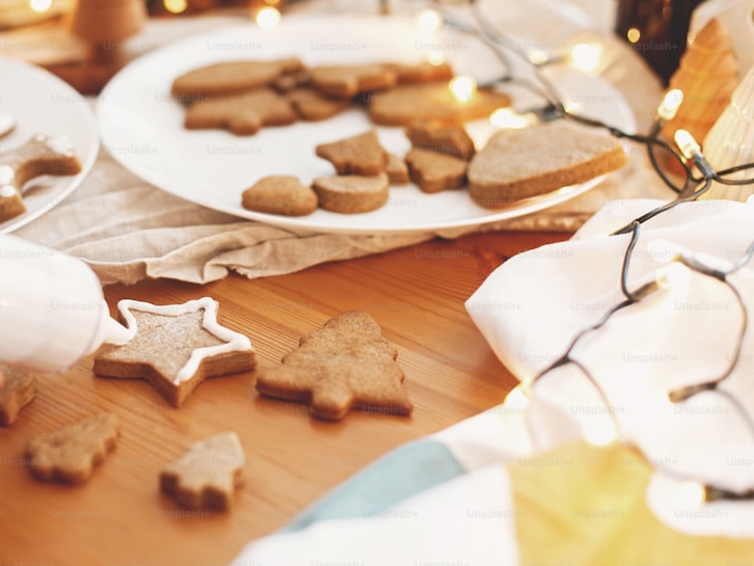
> How wide should I open the fingers to get around the gingerbread cookie located at <341, 371>? I need it in mm. Answer in JSON.
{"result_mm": 56}
> Okay, and how long is the star-shaped gingerbread cookie located at <174, 347>? I need it in mm. Answer in JSON.
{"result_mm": 63}
> Actual length of the white ceramic plate located at <293, 149>, please. I need it in mm. Answer in JSON.
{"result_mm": 278}
